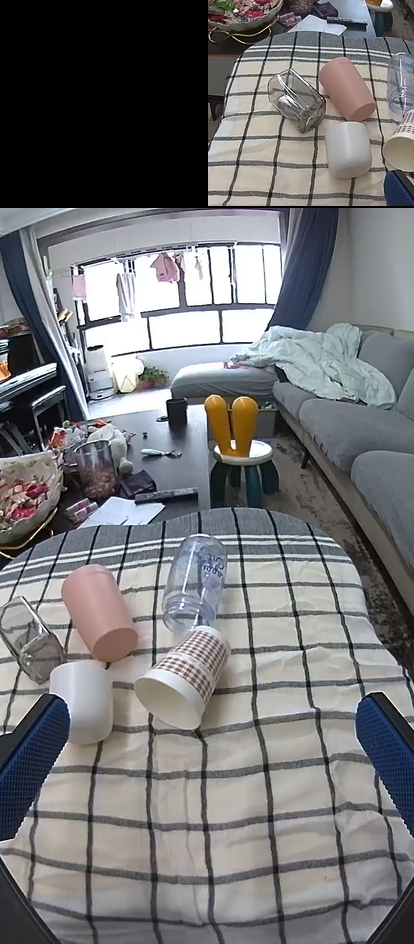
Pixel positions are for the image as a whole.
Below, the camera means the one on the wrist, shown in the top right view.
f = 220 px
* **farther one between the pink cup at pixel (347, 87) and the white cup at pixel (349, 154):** pink cup
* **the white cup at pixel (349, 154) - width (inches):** 2.5
